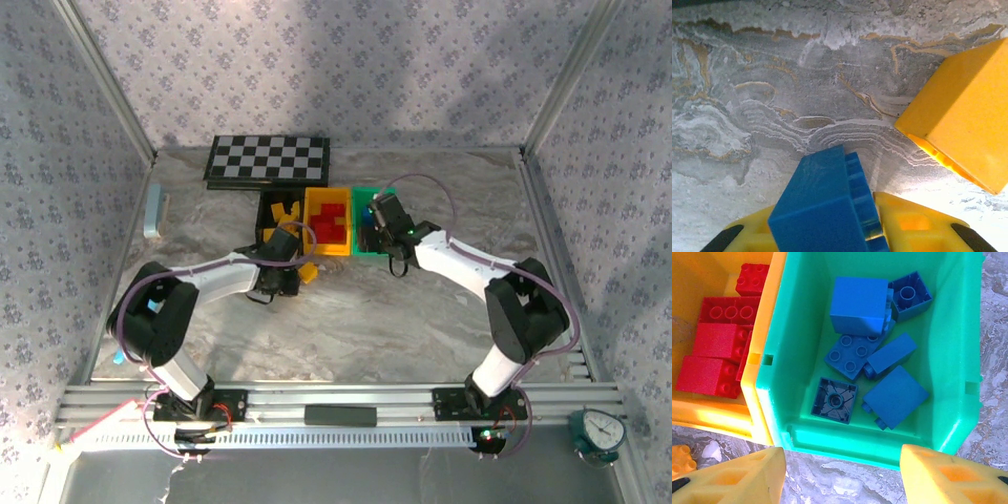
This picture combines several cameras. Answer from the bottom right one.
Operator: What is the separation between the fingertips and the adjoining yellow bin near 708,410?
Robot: 12.1 cm
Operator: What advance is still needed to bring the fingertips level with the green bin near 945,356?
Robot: 5.2 cm
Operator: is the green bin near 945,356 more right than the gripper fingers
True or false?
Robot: true
